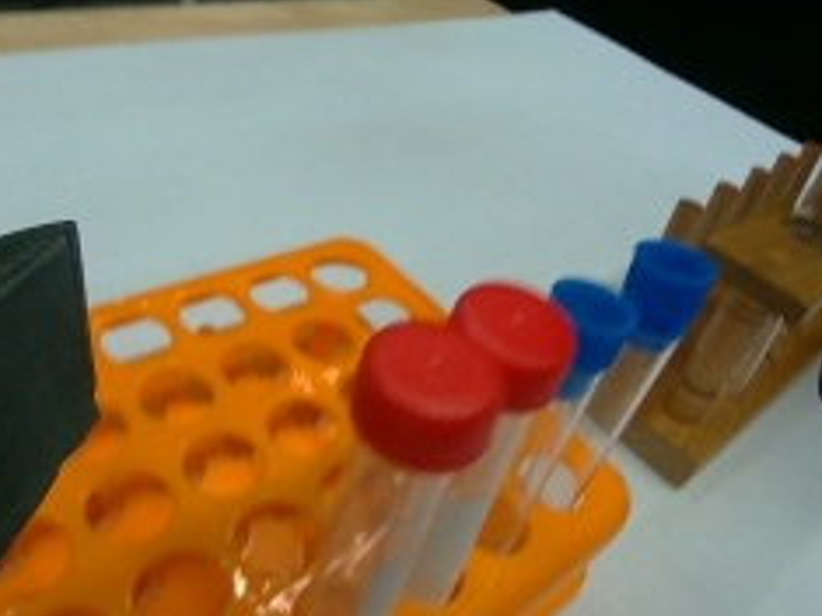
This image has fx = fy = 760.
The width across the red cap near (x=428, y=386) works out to 0.02 m.
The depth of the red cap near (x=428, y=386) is 0.10 m.
